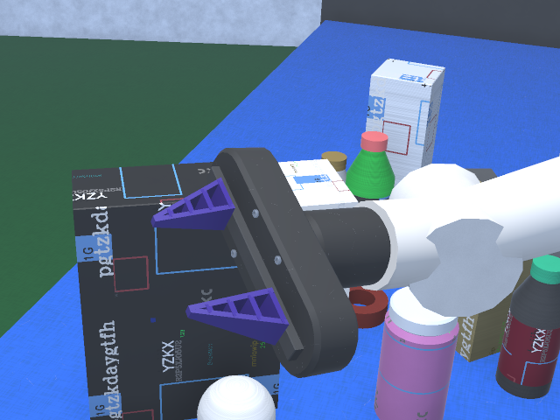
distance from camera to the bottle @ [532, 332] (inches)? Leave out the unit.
29.5
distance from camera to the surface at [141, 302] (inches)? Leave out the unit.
26.2
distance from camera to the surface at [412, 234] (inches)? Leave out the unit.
19.9
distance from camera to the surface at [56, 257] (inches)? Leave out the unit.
85.3
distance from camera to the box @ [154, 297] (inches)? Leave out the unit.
26.3
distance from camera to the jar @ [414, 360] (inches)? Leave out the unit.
27.1
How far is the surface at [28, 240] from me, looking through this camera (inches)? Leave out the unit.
88.2
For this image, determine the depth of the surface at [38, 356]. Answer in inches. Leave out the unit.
31.7
